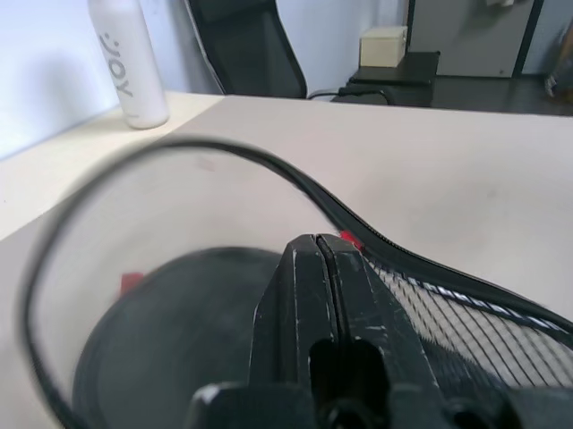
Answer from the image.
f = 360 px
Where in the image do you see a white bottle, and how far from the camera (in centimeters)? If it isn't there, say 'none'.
<132, 61>, 61.0 cm
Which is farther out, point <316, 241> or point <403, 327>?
point <316, 241>
